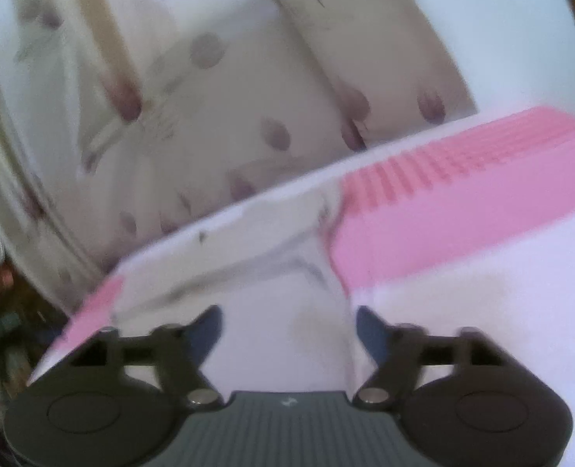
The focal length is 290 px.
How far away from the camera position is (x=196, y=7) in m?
0.421

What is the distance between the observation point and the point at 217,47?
46.8cm

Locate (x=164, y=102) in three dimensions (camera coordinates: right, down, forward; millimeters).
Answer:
(-264, -282, 537)

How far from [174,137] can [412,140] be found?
48.6cm

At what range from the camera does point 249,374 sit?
0.746ft

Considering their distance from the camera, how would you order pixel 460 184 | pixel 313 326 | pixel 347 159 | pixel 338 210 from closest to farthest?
pixel 313 326 → pixel 460 184 → pixel 338 210 → pixel 347 159

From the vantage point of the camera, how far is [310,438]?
43 mm

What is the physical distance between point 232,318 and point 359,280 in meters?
0.145

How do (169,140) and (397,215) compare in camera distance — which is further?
(169,140)

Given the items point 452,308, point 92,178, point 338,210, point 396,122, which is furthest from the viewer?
point 92,178

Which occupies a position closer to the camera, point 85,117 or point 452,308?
point 452,308

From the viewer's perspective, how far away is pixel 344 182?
45.8cm

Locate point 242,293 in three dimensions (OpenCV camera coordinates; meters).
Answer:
(-0.053, 0.071, 0.336)

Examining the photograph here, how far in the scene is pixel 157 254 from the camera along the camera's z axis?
0.665 metres

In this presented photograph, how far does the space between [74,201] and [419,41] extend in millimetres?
945

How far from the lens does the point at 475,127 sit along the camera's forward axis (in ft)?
1.289

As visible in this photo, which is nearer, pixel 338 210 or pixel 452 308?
pixel 452 308

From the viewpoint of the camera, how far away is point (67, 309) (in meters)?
0.952

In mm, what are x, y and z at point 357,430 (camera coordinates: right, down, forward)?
(13, 37, 44)

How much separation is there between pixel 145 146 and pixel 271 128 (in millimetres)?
292

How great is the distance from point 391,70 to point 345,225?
0.295 meters

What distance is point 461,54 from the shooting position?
376 millimetres

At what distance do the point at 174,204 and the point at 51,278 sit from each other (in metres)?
0.781
